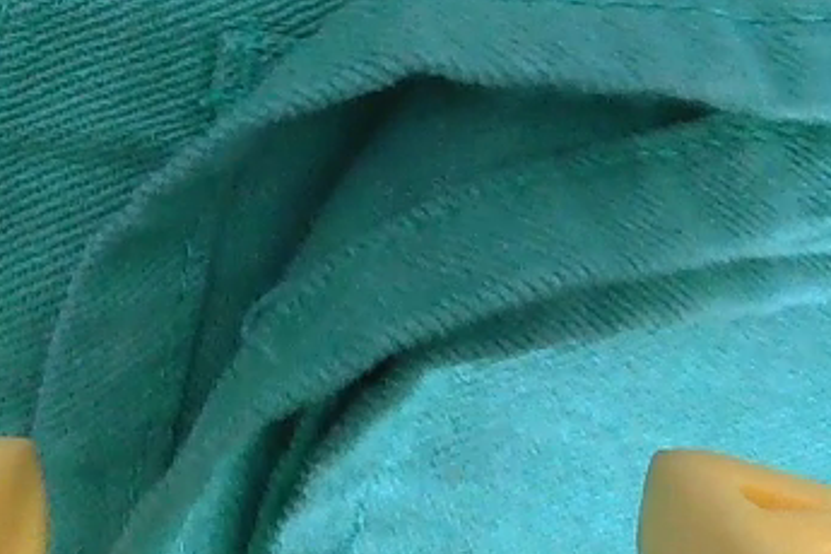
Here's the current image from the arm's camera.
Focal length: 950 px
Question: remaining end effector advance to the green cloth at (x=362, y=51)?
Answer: About 0.019 meters.

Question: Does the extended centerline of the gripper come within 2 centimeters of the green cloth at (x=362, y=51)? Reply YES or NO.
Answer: NO

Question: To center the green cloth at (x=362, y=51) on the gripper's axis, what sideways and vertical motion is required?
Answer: 0.001 meters right, then 0.039 meters up.

